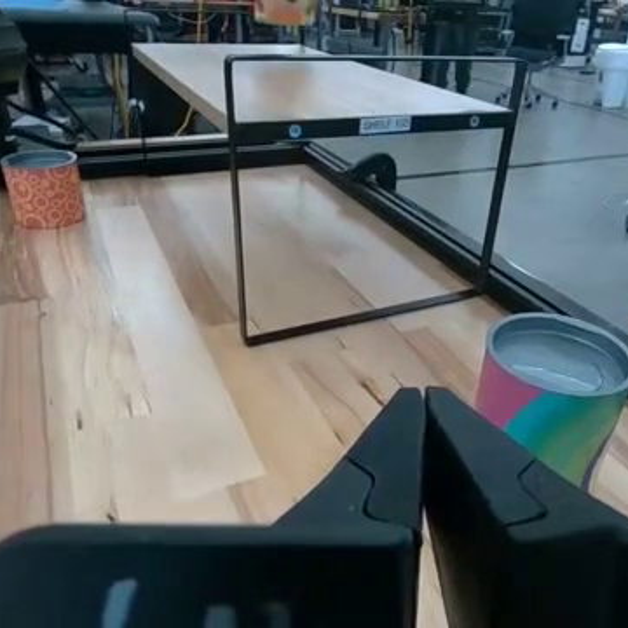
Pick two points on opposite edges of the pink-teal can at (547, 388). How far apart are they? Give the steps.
True size ≈ 6.1 cm
Edges: (483, 359), (618, 421)
Size in the image = √((618 − 483)² + (421 − 359)²) = 149 px
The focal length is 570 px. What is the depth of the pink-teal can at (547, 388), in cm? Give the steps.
Distance from the camera = focal length × true size ÷ size in the image = 570 × 6.1 ÷ 149 = 23.3 cm
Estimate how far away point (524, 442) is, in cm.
23.9
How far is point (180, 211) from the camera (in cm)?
59.0
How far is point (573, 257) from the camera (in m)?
2.526
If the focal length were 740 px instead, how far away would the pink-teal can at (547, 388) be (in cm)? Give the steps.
Distance from the camera = focal length × true size ÷ size in the image = 740 × 6.1 ÷ 149 = 30.3 cm
